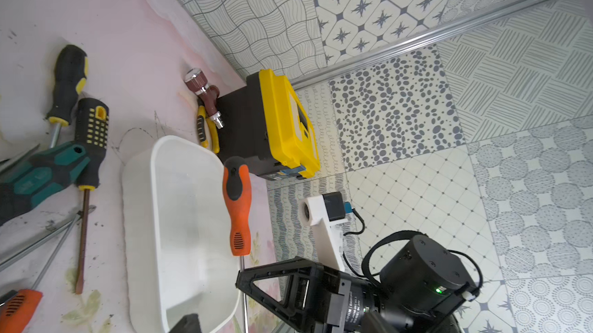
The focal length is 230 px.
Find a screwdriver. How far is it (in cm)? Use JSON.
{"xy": [91, 135], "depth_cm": 23.9}
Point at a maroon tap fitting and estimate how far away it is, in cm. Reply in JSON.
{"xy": [195, 79], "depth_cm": 43.1}
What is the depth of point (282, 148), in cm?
44.4
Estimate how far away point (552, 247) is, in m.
0.569
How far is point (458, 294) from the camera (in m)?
0.234
